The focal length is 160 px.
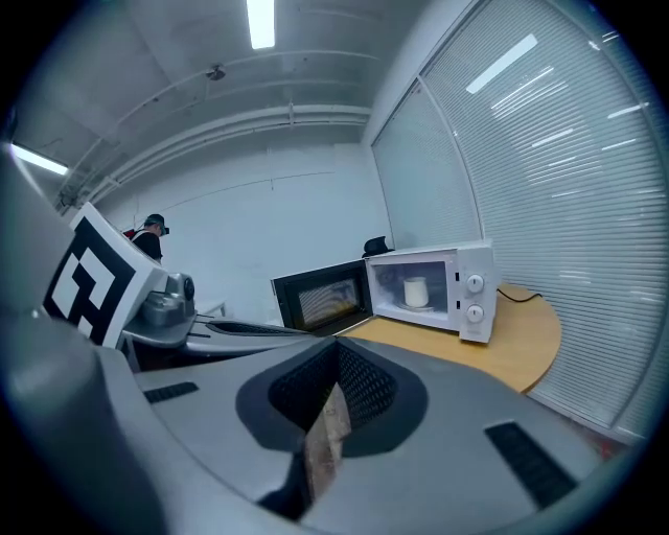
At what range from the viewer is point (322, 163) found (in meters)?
2.146

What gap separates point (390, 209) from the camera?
192.9cm

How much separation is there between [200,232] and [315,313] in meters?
2.373

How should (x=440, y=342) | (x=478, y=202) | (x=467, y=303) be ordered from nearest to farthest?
(x=467, y=303) < (x=440, y=342) < (x=478, y=202)

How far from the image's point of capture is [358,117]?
1.778 meters

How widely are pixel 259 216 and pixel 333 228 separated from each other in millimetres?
1040

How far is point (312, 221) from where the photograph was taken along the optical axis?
2.113m

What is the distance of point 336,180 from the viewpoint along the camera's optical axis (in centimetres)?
217.2

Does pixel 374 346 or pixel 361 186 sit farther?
pixel 361 186

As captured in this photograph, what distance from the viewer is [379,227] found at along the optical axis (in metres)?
2.161

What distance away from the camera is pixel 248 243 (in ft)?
6.448

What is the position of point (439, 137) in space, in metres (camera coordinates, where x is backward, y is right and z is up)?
(-0.903, 0.809, 0.992)

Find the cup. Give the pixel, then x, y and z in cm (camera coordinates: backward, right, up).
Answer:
(417, 292), at (-53.0, 29.5, -10.2)

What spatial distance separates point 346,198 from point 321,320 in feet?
6.619

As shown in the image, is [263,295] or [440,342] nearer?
[440,342]

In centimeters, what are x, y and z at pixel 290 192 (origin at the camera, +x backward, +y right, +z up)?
(-206.8, -64.7, 100.5)

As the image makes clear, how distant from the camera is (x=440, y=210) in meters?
1.149

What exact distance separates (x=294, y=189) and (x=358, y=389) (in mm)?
2375
